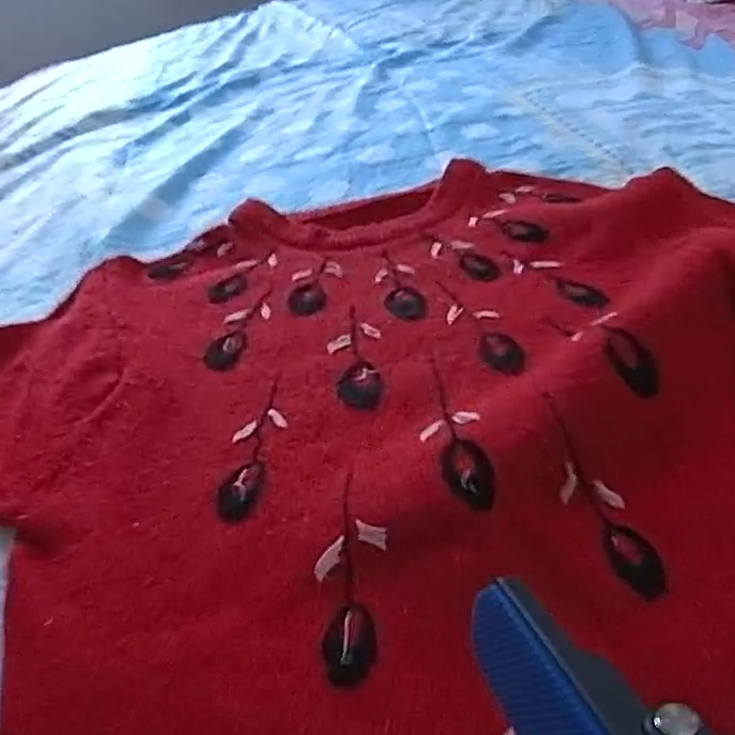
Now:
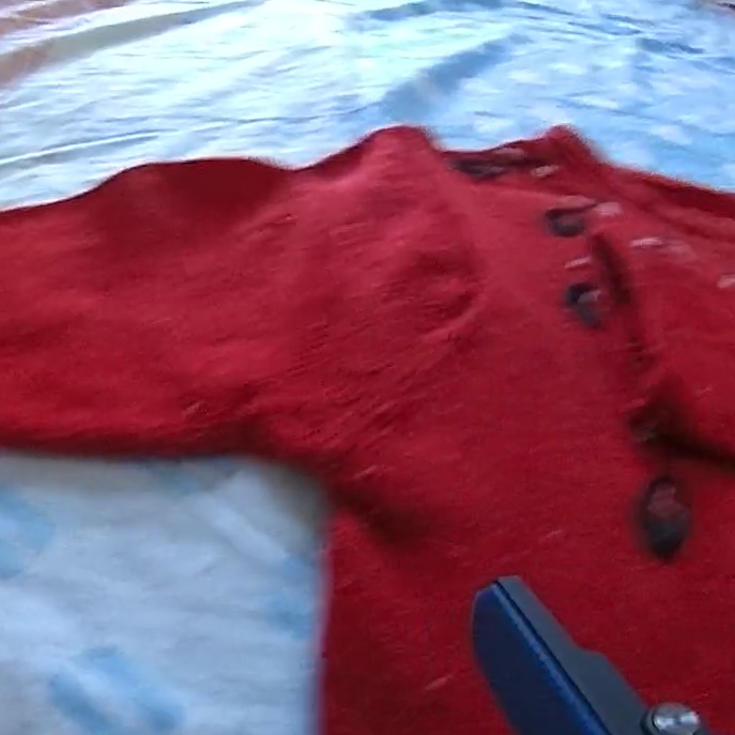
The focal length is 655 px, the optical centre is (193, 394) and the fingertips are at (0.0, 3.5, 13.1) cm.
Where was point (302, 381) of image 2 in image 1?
[4, 474]
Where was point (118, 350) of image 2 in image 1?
out of view
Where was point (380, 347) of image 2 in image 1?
[45, 439]
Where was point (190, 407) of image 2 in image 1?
out of view
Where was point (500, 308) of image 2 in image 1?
[134, 385]
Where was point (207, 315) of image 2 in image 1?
out of view
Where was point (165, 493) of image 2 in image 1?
out of view
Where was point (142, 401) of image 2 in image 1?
out of view
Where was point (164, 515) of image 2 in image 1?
out of view
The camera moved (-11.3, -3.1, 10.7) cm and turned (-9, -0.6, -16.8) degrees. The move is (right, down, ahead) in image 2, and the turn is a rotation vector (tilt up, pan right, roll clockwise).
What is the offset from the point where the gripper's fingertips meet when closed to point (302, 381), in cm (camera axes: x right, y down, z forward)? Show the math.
Same point in image 1: (4, 474)
Lens distortion: small
Corrected for the turn = (4, 474) rotated by (9, 0.6, 16.8) degrees = (11, 315)
Parallax in x = 11 − 302 = -291 px
Pixels from centre = 11 − 193 = -182 px
Depth = (focal length × move right − pixels from centre × move ahead) / parallax = (655 × (-11.3) − (-182) × 10.7) / (-291) = (-7401.5 − (-1947.4)) / (-291) = -5454.1 / (-291) = 18.7 cm
Right of the camera = (x − centre x) × depth / focal length = (302 − 193) × 18.7 / 655 = 3.1 cm
Down from the camera = (y − centre y) × depth / focal length = (381 − 394) × 18.7 / 655 = -0.4 cm
Offset = (right, down, depth) − fingertips = (3.1, -0.4, 18.7) − (0.0, 3.5, 13.1) = (3.1, -3.9, 5.6) cm
Between the fingers? no
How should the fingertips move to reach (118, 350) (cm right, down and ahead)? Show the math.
Same point in image 1: out of view, so can't triangulate
Depth ≈ 20.3 cm
Right of the camera = (x − centre x) × depth / focal length = (118 − 193) × 20.3 / 655 = -2.3 cm
Down from the camera = (y − centre y) × depth / focal length = (350 − 394) × 20.3 / 655 = -1.4 cm
Offset = (right, down, depth) − fingertips = (-2.3, -1.4, 20.3) − (0.0, 3.5, 13.1) = (-2.3, -4.9, 7.2) cm
Between the fingers? no
